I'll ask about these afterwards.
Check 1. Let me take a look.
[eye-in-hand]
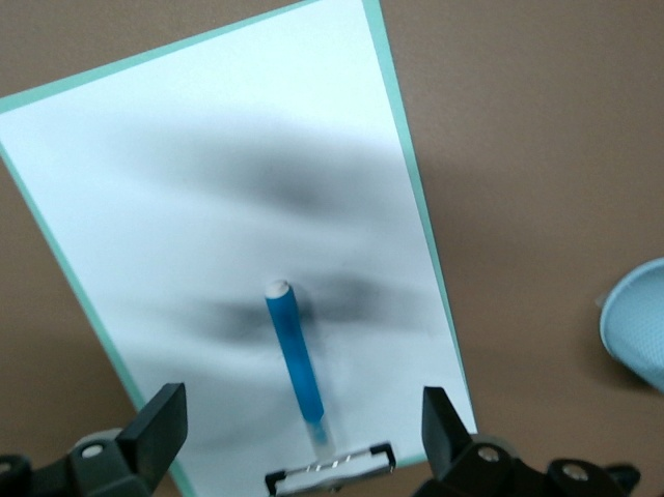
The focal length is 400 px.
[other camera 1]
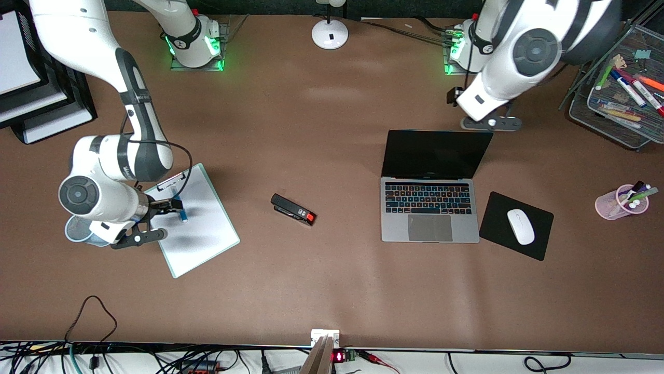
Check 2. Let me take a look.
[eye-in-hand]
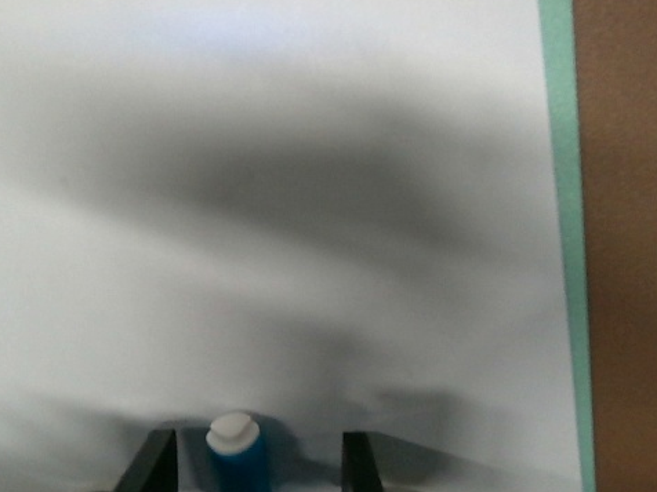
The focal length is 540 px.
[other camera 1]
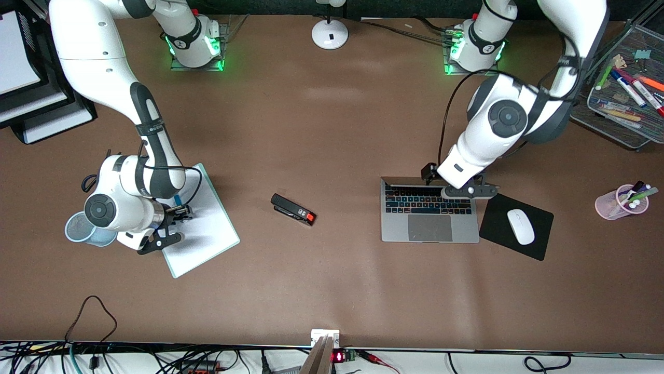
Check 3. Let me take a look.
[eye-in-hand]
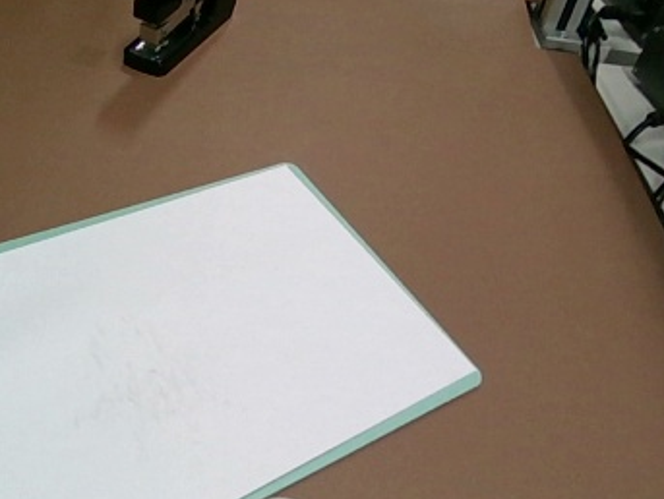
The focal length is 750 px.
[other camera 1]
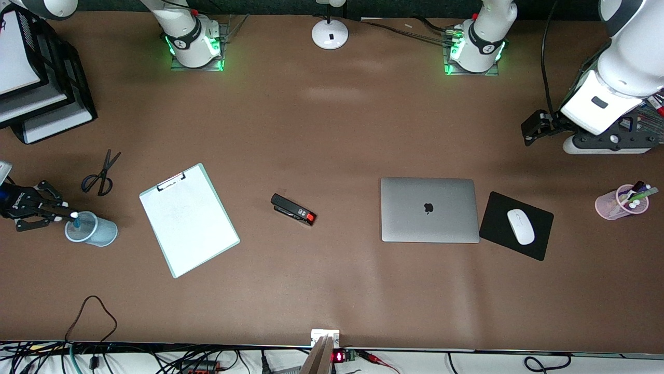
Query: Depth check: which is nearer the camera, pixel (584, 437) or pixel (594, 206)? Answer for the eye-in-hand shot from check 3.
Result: pixel (584, 437)
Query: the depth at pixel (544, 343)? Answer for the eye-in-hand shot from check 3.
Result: 47.5 centimeters
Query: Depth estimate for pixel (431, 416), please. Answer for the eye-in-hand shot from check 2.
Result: 15.4 centimeters
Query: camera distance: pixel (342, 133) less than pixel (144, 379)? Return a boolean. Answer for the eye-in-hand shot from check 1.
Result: true
